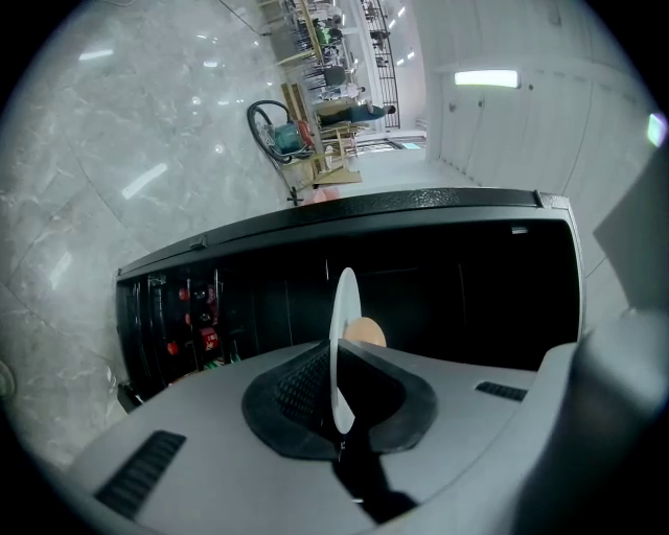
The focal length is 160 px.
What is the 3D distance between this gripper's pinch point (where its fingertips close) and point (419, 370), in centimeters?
6.2

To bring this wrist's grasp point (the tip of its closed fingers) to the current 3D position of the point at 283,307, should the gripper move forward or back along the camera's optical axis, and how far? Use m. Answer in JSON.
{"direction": "forward", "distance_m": 0.284}

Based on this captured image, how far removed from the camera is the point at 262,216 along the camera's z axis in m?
0.14

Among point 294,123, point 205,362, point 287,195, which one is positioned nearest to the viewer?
point 205,362

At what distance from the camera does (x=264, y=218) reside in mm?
140

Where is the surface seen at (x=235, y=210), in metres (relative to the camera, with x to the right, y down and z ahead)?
(-0.607, -0.342, 0.864)

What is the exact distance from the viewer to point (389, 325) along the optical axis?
380 mm

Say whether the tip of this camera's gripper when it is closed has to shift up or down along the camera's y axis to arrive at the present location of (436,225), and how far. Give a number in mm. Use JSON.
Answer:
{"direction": "up", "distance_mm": 86}

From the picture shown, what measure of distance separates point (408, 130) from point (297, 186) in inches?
149.61

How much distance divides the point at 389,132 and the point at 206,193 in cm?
467.2

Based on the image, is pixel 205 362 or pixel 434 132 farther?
pixel 434 132

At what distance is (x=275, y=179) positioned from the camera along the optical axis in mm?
1387

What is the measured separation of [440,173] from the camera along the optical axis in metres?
2.40

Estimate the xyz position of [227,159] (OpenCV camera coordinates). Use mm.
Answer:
(-665, -668, 771)

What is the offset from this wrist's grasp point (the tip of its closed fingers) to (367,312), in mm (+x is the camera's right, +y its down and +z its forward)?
(80, 70, 284)

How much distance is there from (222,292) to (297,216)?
155 mm

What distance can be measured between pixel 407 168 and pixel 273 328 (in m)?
3.56

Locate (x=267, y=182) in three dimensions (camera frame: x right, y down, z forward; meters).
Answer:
(-0.584, -0.735, 1.242)

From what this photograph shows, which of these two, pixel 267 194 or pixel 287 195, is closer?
pixel 267 194

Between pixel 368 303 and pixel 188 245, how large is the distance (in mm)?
383

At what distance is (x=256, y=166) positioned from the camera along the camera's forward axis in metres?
1.08

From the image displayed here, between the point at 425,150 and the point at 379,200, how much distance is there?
406.8 centimetres

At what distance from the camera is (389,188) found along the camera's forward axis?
2.43 metres

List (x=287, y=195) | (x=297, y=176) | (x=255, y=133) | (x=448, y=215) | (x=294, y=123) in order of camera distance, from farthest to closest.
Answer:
(x=297, y=176)
(x=287, y=195)
(x=294, y=123)
(x=255, y=133)
(x=448, y=215)

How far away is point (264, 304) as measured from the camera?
0.41m

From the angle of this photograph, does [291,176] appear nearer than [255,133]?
No

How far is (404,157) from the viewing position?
9.998 feet
